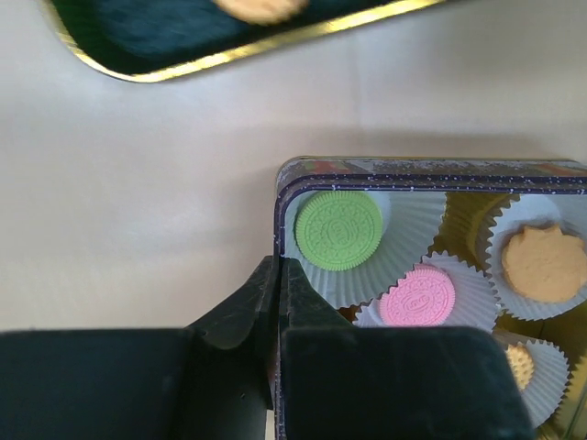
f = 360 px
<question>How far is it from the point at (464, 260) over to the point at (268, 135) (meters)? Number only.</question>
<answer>0.112</answer>
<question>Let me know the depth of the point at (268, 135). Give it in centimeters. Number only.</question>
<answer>17.4</answer>
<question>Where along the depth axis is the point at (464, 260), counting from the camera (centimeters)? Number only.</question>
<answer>17.0</answer>
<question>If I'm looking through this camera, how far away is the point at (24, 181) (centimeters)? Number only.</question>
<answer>17.4</answer>
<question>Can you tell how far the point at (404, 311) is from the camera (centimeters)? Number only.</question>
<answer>16.8</answer>
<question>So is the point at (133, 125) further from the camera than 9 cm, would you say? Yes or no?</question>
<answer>yes</answer>
